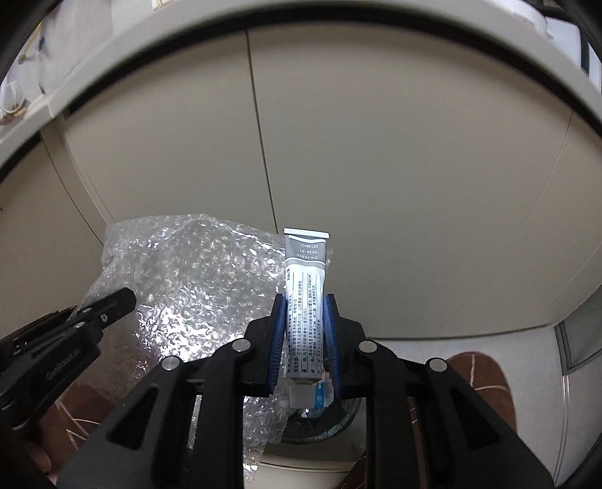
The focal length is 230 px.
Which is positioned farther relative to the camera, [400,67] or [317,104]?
[317,104]

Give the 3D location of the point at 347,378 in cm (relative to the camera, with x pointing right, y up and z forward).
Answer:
(1.3, -4.2, 6.3)

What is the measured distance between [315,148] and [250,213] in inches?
5.47

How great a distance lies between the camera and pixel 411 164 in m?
0.222

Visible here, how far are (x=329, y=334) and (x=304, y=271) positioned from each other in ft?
0.178

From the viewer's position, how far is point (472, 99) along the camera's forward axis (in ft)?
0.479

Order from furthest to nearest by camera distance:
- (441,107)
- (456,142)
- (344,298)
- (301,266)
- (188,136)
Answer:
(344,298)
(188,136)
(456,142)
(441,107)
(301,266)

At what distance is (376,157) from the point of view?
225 millimetres

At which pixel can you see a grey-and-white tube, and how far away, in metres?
(305,278), 0.134 metres

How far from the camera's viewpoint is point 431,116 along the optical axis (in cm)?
17.5

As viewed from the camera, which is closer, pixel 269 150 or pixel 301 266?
pixel 301 266

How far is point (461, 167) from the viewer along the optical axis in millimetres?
206

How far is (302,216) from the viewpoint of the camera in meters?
0.309

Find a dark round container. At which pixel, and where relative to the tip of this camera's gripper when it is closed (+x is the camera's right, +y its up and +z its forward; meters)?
[330,429], offset (0.045, -0.323, 0.217)

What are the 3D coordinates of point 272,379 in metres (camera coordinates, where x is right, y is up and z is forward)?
(-0.012, -0.045, 0.068)

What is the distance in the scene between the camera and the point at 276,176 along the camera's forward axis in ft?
0.873

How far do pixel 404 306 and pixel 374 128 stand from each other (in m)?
0.377

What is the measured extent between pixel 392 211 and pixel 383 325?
0.370 m

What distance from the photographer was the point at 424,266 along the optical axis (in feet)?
1.126
